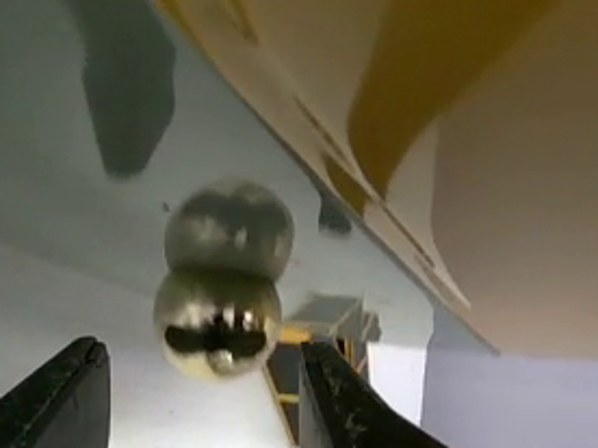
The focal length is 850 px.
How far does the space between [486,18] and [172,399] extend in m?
0.217

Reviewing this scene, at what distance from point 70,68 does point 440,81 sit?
0.032 metres

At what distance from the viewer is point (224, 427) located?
294 millimetres

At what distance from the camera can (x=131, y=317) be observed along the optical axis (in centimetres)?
23.3

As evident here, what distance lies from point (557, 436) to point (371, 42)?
62.6 cm

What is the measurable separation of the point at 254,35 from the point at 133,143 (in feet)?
0.105

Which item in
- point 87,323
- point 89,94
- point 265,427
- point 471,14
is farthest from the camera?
point 265,427

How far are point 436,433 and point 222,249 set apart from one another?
0.569 meters

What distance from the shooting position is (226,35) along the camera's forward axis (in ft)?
0.207

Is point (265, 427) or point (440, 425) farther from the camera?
point (440, 425)

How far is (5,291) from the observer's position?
183 mm

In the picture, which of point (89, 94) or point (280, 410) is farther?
point (280, 410)

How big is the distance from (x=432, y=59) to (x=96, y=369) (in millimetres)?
86

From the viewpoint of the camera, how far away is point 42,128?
0.090 m

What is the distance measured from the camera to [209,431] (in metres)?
0.282

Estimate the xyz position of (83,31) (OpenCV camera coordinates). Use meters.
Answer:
(-0.017, -0.016, 0.068)

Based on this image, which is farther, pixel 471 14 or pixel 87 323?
pixel 87 323

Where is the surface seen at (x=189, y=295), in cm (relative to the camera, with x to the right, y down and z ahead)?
(-1.7, 1.1, 13.4)

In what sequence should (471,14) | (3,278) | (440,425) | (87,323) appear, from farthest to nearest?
(440,425) → (87,323) → (3,278) → (471,14)

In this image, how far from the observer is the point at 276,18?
0.060 m

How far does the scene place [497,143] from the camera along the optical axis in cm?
7.8

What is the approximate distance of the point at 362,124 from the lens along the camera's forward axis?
77mm

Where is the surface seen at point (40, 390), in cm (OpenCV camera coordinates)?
(-3.5, 2.2, 11.1)
